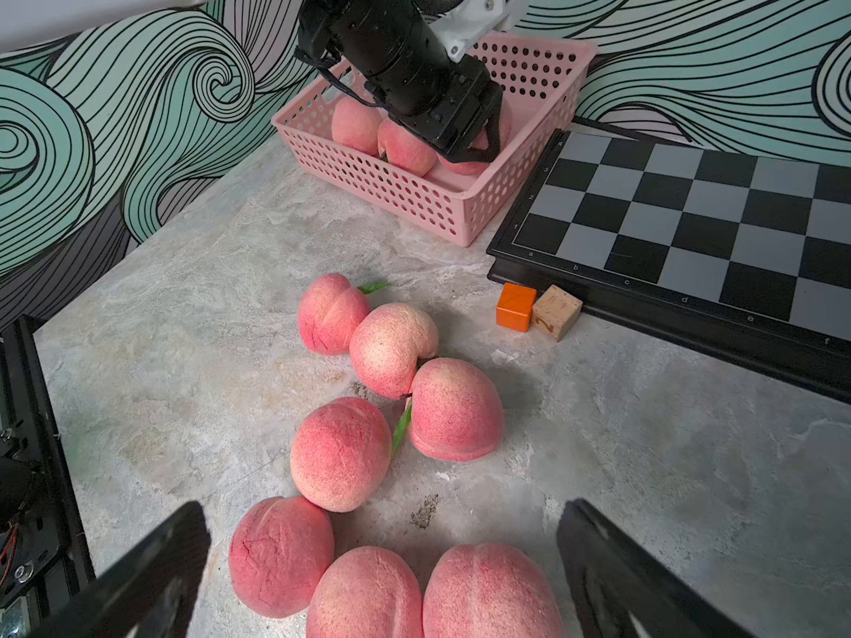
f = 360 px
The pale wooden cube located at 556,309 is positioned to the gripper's right.
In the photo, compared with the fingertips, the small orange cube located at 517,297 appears higher.
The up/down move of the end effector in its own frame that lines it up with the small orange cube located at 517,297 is 4.4 cm down.
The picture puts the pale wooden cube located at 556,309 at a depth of 31.1 cm.
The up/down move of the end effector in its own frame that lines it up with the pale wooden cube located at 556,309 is 4.6 cm down.
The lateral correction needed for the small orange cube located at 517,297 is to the right.
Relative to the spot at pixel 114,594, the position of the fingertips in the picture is higher.
